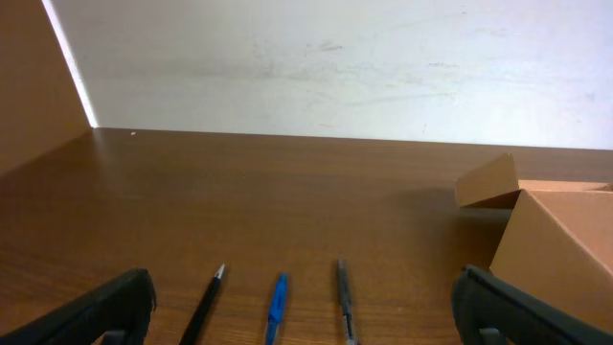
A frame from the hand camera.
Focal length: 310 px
If a card slides sideways across the lens and the black pen at column 198, row 319 is still visible after the grey pen at column 341, row 271 is hidden, which side did the card come from, left or right? Answer: Right.
Would a person facing the camera see the black pen at column 198, row 319 to the right of the grey pen at column 341, row 271? Answer: Yes.
